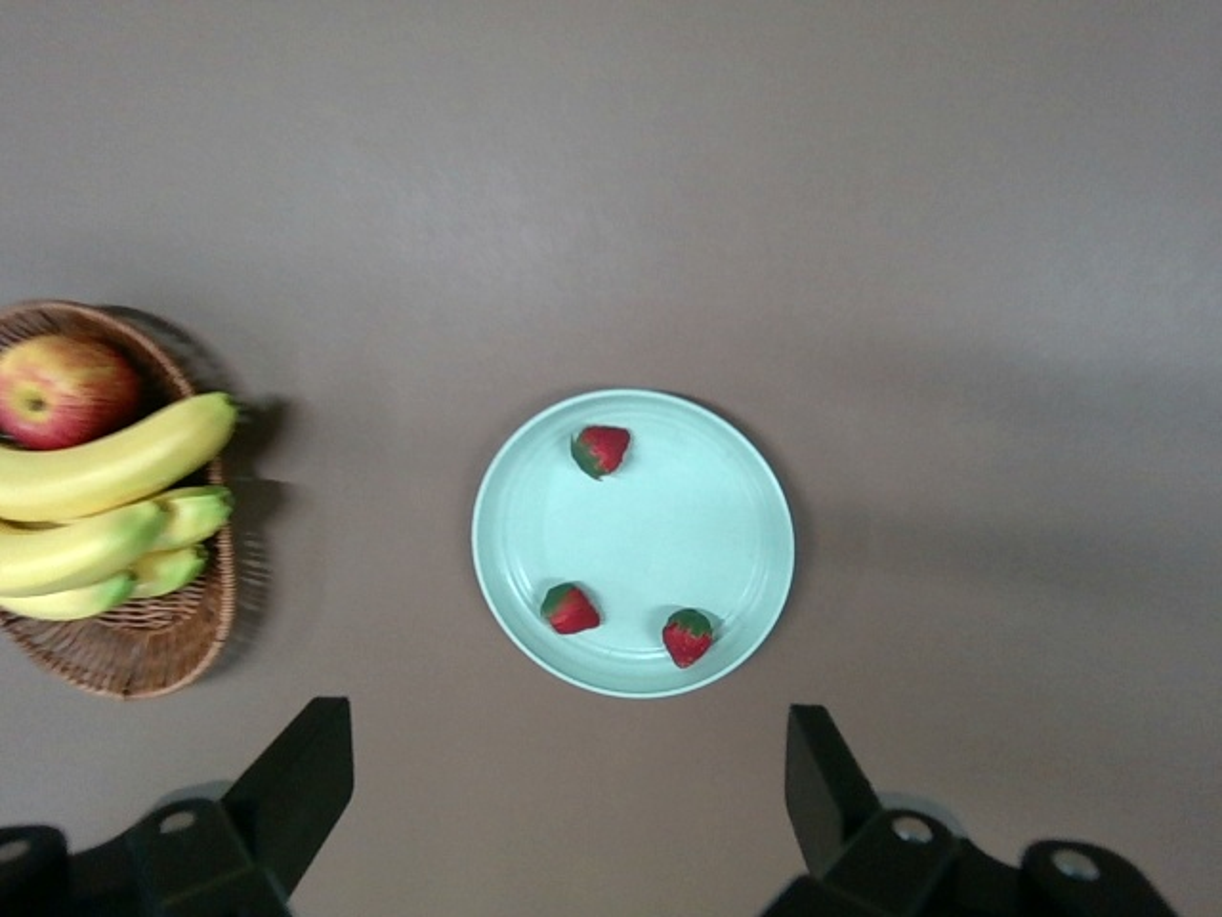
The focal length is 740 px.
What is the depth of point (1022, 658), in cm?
45.8
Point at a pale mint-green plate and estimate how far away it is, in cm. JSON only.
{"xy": [652, 535], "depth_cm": 47.2}
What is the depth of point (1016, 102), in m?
0.390
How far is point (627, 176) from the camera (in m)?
0.428
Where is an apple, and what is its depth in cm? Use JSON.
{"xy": [67, 381], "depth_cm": 43.7}
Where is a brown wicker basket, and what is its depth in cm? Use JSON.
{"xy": [132, 640], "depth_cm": 54.3}
